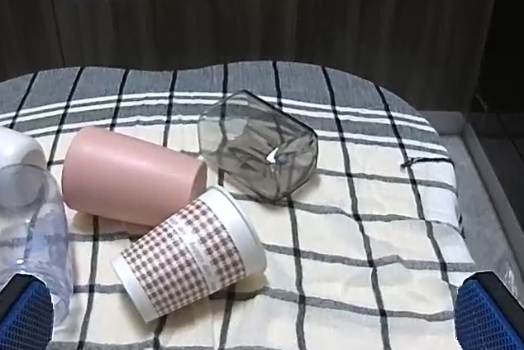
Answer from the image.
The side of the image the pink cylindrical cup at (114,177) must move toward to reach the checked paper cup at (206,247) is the right.
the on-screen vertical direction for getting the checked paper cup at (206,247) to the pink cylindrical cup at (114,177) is up
